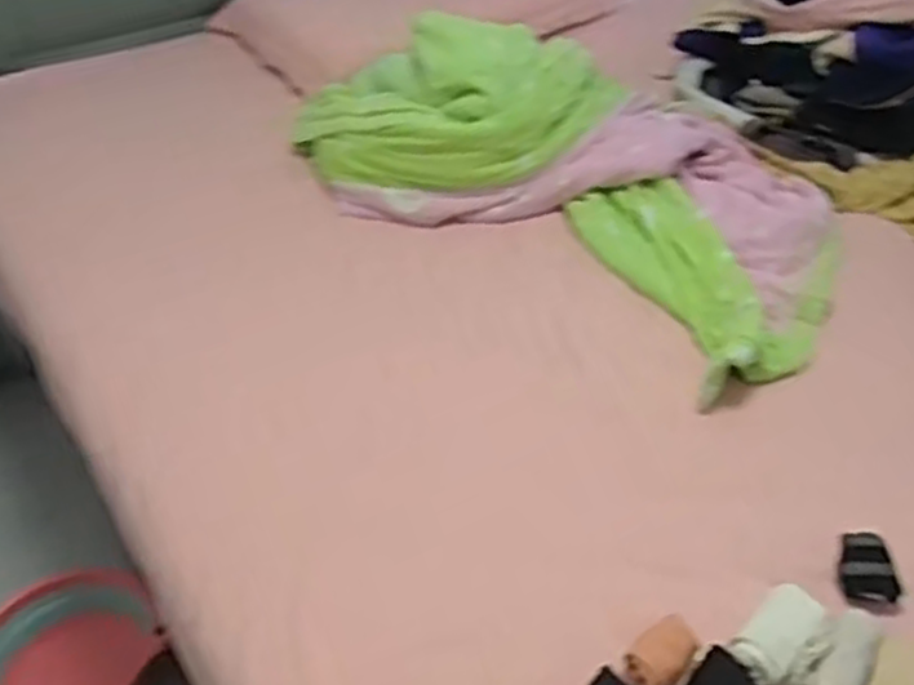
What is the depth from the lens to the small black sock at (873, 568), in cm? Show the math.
Edge pixels: (868, 531), (868, 604)
True span parallel to the image plane ≈ 7.5 cm
Span in pixels = 604 - 531 = 73 px
Focal length ≈ 970 px
Depth = focal length · true span / span in pixels = 970 · 7.5 / 73 = 99.7 cm
